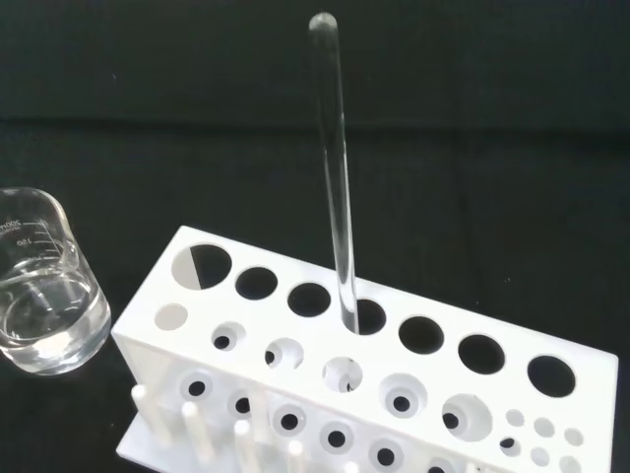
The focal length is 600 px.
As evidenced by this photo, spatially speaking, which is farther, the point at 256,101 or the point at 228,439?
the point at 256,101

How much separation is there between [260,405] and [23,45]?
0.458 meters

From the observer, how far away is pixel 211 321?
11.33 inches

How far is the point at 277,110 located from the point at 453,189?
0.546 ft

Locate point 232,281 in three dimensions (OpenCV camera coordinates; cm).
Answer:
(-4.3, 2.2, 30.2)

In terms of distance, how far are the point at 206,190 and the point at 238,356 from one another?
0.210 metres

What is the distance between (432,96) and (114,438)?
1.225ft

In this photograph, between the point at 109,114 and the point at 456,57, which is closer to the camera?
the point at 109,114

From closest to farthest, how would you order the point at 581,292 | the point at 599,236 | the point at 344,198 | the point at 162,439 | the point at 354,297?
the point at 344,198, the point at 354,297, the point at 162,439, the point at 581,292, the point at 599,236

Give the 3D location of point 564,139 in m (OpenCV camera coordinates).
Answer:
(0.203, -0.081, 0.499)

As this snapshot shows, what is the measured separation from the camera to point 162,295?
0.974 feet

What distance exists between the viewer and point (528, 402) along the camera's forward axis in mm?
264

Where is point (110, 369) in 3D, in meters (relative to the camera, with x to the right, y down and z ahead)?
(-0.126, 0.080, 0.368)

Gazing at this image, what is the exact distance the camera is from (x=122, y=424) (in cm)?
34.7

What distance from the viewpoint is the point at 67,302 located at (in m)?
0.329

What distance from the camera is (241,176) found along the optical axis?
47.0 centimetres

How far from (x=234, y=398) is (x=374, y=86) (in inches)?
12.33

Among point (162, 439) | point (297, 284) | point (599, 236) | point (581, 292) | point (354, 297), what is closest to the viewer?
point (354, 297)

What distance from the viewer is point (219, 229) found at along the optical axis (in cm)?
43.7

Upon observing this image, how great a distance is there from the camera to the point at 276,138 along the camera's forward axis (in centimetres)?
49.7

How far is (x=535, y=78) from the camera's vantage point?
0.549 meters

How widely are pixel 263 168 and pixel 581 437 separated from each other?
302 mm

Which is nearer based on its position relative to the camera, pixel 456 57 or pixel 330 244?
pixel 330 244
